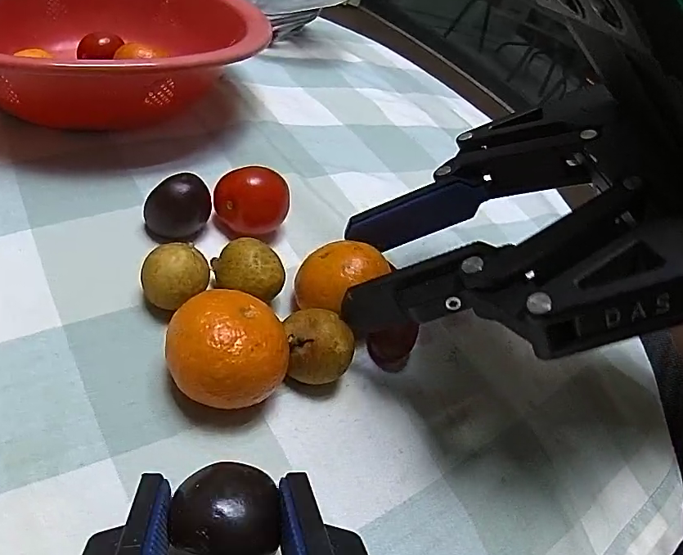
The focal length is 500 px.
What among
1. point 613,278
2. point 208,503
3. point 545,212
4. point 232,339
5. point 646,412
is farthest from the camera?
point 545,212

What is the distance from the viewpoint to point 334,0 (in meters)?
0.370

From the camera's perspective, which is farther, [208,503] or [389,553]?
[389,553]

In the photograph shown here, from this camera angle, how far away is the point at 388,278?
0.551 ft

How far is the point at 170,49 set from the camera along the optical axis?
0.318 m

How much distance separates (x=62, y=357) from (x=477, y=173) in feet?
0.559

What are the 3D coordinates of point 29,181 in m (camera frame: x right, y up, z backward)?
(-0.140, 0.050, -0.199)

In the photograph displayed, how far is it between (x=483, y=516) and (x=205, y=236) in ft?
0.533

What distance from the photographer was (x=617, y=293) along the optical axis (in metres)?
0.116

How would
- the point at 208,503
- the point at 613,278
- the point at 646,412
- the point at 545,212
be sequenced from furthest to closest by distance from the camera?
the point at 545,212 > the point at 646,412 > the point at 613,278 > the point at 208,503

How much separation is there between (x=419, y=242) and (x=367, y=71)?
0.785ft

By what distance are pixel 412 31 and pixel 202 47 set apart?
98.27 inches

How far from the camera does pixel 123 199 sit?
0.696 ft

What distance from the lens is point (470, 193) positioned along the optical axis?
0.196 metres

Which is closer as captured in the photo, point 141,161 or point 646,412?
point 141,161

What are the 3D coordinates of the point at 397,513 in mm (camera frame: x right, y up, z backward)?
(22, -80, -161)

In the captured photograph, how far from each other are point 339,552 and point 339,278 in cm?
11.4

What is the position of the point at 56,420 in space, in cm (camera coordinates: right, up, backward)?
(-8.8, -4.3, -13.4)

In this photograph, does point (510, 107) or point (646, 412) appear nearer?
point (646, 412)

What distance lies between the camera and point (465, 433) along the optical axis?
0.197 meters

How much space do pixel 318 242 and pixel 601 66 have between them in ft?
0.492

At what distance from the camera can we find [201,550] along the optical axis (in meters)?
0.099

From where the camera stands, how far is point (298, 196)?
25.8 centimetres
